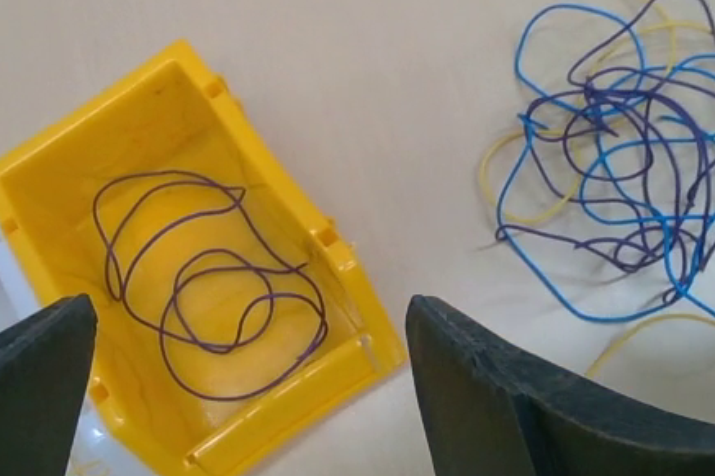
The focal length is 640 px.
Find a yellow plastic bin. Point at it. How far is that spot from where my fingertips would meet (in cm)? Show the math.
Where the fingertips would meet: pixel (249, 308), depth ≈ 14.9 cm
Yellow plastic bin: pixel (169, 126), depth ≈ 33.9 cm
Ahead = object depth - fingertip depth = 33.9 - 14.9 = 19.0 cm
Right of the fingertips ≈ -5.0 cm
Down from the fingertips ≈ -7.5 cm
Straight-line distance = sqrt(ahead^2 + right^2 + down^2) = sqrt(19.0^2 + (-5.0)^2 + (-7.5)^2) = 21.0 cm
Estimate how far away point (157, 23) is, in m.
0.399
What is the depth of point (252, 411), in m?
0.280
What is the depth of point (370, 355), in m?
0.281
